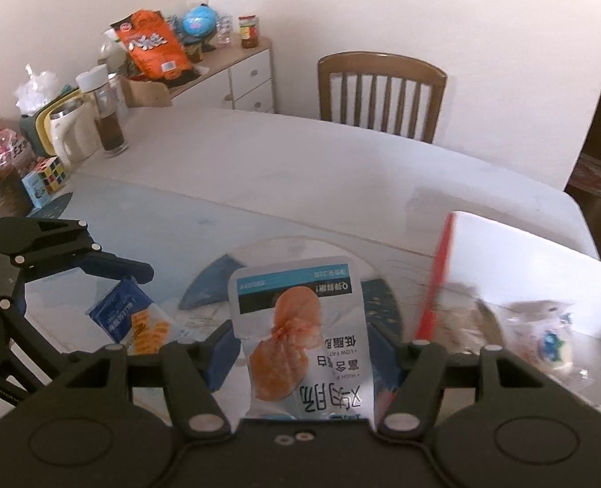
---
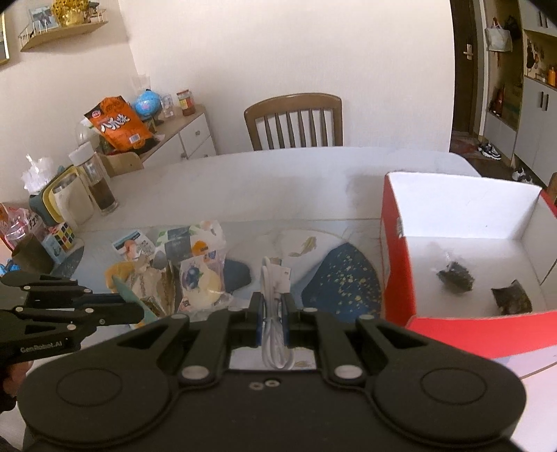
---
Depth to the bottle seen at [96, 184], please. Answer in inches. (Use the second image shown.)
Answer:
22.0 inches from the camera.
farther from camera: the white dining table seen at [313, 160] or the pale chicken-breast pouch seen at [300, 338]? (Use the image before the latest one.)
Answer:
The white dining table lies farther out.
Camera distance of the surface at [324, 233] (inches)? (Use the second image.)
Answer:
It's about 16.0 inches away.
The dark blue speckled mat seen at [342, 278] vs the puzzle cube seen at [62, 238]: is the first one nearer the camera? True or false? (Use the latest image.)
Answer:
True
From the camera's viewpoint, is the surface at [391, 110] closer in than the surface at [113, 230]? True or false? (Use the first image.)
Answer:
False
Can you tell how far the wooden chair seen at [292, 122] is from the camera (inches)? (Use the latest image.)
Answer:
About 47.0 inches from the camera.
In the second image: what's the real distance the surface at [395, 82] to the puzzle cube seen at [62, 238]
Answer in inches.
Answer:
Roughly 55.9 inches in a straight line.
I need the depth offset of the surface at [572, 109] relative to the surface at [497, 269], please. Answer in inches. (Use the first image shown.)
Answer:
20.7 inches behind.
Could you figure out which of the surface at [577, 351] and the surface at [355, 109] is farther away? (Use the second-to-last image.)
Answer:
I think the surface at [355, 109].
